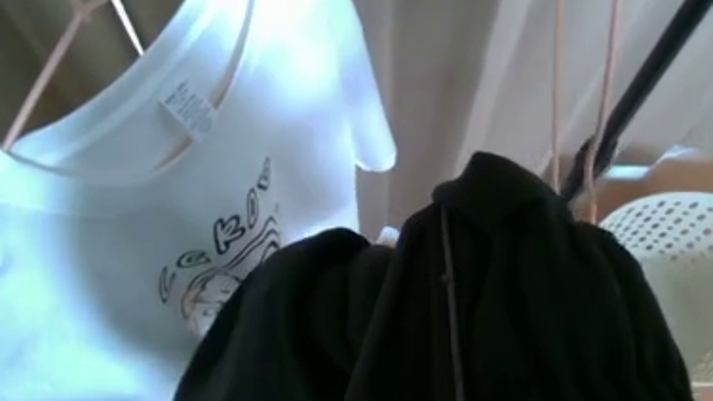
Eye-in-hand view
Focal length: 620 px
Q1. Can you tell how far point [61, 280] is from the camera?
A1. 14.9 inches

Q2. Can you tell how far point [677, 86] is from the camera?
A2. 44.7 inches

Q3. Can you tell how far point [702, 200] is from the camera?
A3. 46.7 inches

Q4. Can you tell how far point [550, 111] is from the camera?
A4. 43.5 inches

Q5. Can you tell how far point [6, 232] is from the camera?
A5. 13.0 inches

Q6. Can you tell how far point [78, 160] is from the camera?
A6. 14.2 inches

